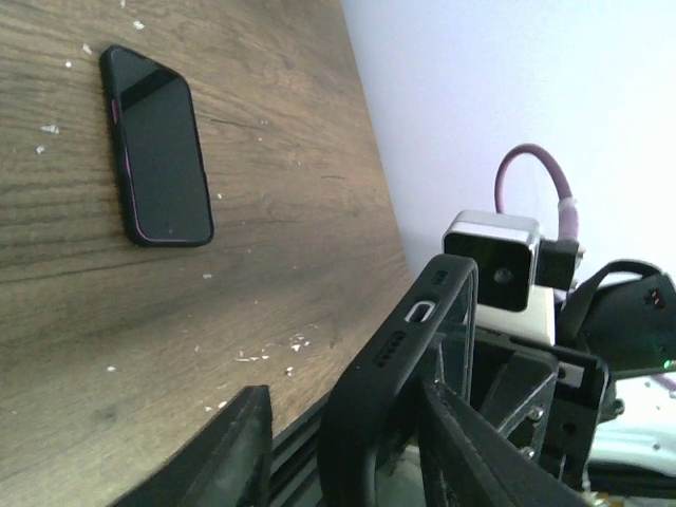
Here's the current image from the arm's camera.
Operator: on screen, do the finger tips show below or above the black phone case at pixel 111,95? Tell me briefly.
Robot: The finger tips appear below the black phone case at pixel 111,95 in the camera image.
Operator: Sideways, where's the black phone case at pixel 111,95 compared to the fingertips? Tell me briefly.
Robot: Close to 16.6 cm left.
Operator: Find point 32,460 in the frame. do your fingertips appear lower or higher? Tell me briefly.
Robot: In the frame, the fingertips appear higher than point 32,460.
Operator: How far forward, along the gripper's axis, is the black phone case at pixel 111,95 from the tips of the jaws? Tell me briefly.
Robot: Still 24.3 cm.
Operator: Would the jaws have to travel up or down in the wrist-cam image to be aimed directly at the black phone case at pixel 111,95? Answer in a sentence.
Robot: Move up in the image.
